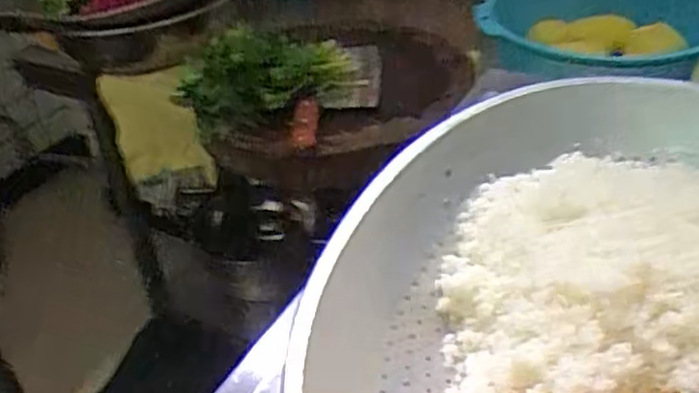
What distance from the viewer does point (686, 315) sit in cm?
50.3

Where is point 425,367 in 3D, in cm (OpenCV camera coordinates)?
(5.6, 12.6, 53.9)

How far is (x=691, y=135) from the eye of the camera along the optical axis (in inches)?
26.52

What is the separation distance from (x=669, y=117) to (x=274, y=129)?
1.455 ft

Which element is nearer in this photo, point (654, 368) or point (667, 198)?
point (654, 368)

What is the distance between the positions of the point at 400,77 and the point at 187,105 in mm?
366

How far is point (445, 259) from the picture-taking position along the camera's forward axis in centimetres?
59.7

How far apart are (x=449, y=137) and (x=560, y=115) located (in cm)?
11.8

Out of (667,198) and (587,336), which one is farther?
(667,198)

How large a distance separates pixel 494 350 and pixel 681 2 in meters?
0.741

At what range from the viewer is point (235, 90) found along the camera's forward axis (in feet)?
3.026

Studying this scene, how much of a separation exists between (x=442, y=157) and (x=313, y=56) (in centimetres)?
36.6

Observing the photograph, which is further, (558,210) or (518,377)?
(558,210)

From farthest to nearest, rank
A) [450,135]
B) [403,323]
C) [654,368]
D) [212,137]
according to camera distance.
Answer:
[212,137] > [450,135] > [403,323] > [654,368]

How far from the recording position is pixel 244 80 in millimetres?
932

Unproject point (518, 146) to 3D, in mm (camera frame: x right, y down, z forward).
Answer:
(152, -46, 663)

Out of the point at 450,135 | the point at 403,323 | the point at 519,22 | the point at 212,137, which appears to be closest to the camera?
the point at 403,323

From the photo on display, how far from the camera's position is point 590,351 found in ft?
1.599

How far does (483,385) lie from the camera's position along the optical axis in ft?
1.660

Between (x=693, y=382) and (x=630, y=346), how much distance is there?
4.4 cm

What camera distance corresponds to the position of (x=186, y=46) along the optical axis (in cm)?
96.2

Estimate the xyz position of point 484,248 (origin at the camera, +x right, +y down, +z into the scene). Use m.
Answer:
(0.109, 0.042, 0.590)

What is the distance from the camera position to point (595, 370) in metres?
0.480
